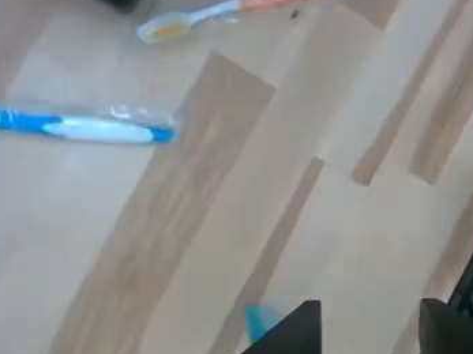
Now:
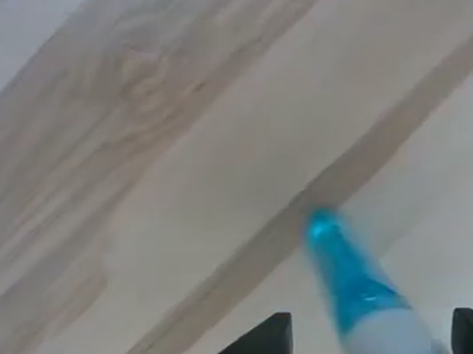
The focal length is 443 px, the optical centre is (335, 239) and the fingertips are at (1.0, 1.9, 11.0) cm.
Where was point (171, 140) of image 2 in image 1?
[158, 297]
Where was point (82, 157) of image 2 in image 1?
[116, 323]
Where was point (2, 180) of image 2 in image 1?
[80, 348]
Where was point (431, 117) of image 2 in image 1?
[290, 240]
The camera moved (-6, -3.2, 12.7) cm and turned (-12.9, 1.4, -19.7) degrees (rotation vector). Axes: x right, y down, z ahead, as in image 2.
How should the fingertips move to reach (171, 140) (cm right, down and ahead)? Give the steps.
Same point in image 1: (158, 297)
Lens distortion: small, but the parallax is too slight for a reliable depth
Depth by eye ≈ 15.0 cm
Right of the camera = (x - centre x) · depth / focal length = (171 - 335) · 15.0 / 443 = -5.6 cm
Down from the camera = (y - centre y) · depth / focal length = (140 - 239) · 15.0 / 443 = -3.4 cm
From the fingertips = (right, down, depth) - fingertips = (-5.6, -3.4, 15.0) - (1.0, 1.9, 11.0) = (-6.6, -5.3, 4.0) cm
Between the fingers? no
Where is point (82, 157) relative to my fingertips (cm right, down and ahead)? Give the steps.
Same point in image 1: (116, 323)
Lens distortion: small, but the parallax is too slight for a reliable depth
Depth by eye ≈ 14.6 cm
Right of the camera = (x - centre x) · depth / focal length = (82 - 335) · 14.6 / 443 = -8.3 cm
Down from the camera = (y - centre y) · depth / focal length = (157 - 239) · 14.6 / 443 = -2.7 cm
From the fingertips = (right, down, depth) - fingertips = (-8.3, -2.7, 14.6) - (1.0, 1.9, 11.0) = (-9.3, -4.6, 3.6) cm
Between the fingers? no
